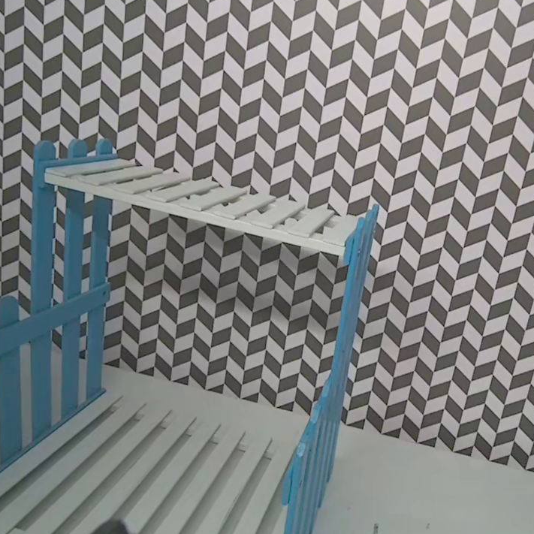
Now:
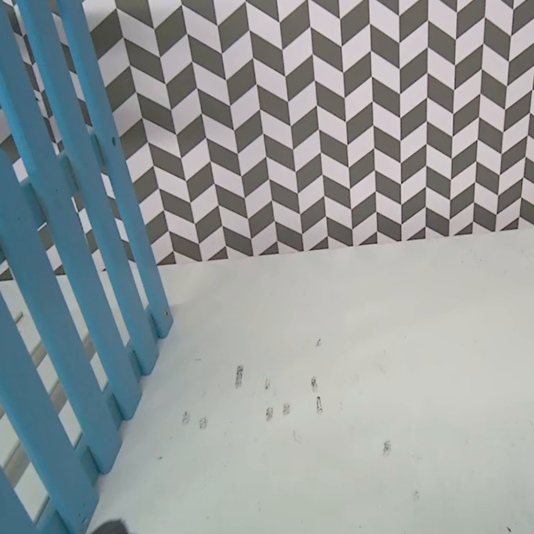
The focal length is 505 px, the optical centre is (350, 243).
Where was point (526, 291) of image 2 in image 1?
out of view
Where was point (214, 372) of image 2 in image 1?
[360, 522]
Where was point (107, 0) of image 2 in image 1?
hidden
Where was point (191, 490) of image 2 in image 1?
out of view
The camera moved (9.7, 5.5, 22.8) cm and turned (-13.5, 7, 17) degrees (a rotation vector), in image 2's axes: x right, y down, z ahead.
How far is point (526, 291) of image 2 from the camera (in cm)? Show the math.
Match in image 1: out of view, so can't triangulate
Depth ~ 42.5 cm
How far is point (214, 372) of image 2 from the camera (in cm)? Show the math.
Match in image 1: (360, 522)
Lens distortion: small, but non-square pixels can throw off triangulation
Depth ~ 34.6 cm
